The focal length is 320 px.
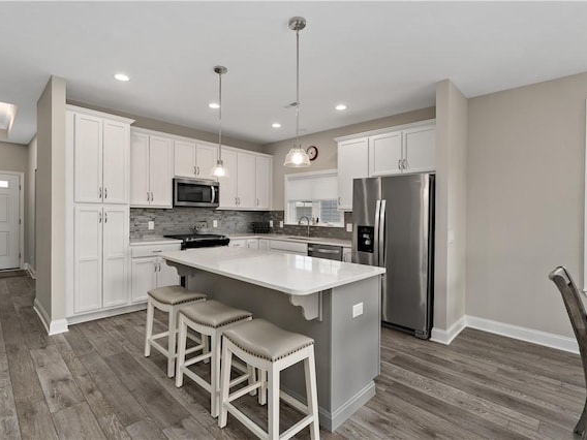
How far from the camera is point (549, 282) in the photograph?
11.0 ft

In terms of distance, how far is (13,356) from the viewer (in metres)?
2.70

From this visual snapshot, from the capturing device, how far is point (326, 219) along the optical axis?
544cm

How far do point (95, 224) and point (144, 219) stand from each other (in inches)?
41.8

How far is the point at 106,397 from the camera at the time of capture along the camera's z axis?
218 cm

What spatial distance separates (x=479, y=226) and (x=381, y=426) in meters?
2.67

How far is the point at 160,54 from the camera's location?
274 cm

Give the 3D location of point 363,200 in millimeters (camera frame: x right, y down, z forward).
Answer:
(846, -234, 3921)

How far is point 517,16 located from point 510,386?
272cm

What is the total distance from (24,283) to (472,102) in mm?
7305

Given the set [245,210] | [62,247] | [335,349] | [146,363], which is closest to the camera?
[335,349]

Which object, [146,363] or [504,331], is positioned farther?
[504,331]

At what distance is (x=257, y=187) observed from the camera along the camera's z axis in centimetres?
592

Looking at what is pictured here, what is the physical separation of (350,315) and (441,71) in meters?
2.55

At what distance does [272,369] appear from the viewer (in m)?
1.64

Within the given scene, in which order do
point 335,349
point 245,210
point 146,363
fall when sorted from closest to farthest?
point 335,349 < point 146,363 < point 245,210

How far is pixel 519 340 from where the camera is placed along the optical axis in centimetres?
346

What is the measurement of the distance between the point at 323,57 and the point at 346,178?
1999 mm

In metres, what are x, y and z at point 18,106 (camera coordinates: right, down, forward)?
(-3.71, -1.52, 4.10)

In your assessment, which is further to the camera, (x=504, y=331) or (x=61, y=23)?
(x=504, y=331)

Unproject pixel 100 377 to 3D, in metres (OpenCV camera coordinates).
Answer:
(-1.52, 1.24, 2.43)

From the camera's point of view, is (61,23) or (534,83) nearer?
(61,23)

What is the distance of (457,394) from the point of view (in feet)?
7.84
